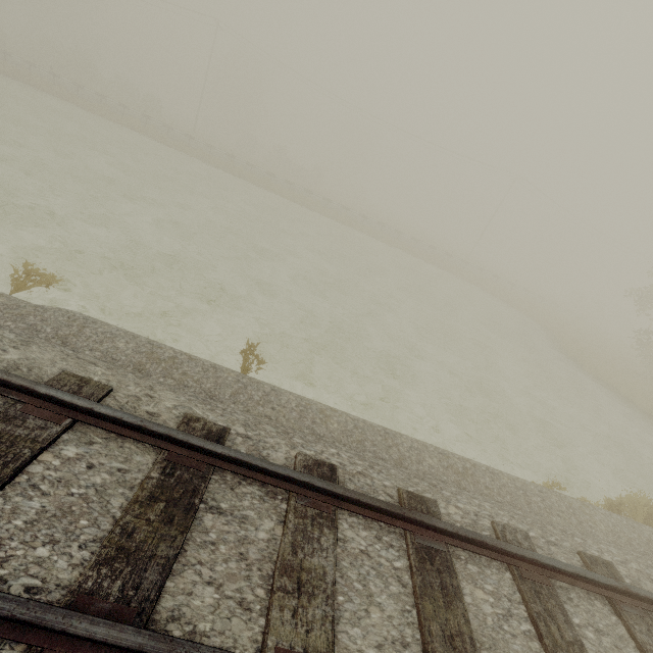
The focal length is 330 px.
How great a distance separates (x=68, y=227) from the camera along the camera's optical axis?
9.50 meters

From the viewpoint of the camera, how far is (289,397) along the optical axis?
5195mm

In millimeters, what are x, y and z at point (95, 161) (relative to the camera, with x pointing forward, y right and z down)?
(16203, -11469, -8178)

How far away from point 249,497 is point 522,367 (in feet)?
49.0

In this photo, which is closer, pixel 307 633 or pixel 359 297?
pixel 307 633

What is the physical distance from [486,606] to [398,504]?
1.22m

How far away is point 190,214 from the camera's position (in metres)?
15.1

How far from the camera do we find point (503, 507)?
4891 mm

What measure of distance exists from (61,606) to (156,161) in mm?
25353

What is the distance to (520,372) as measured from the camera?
14.0 meters

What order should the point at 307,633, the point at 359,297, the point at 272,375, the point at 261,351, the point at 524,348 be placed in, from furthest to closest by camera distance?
1. the point at 524,348
2. the point at 359,297
3. the point at 261,351
4. the point at 272,375
5. the point at 307,633

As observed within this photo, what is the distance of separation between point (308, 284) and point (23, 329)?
1006 centimetres

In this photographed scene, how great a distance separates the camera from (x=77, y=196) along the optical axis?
11.7 meters

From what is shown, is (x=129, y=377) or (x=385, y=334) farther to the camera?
(x=385, y=334)

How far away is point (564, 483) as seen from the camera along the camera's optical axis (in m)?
8.13

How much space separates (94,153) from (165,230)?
382 inches

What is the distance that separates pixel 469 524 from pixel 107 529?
159 inches

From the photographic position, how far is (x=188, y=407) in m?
3.99

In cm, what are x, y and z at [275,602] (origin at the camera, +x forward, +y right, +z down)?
(262, -40, 221)

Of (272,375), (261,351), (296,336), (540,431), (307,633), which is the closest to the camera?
(307,633)

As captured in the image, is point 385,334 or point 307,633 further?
point 385,334

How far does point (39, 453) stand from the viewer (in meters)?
2.87

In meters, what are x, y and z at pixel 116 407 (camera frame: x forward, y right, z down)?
(3.60, -2.31, 0.89)
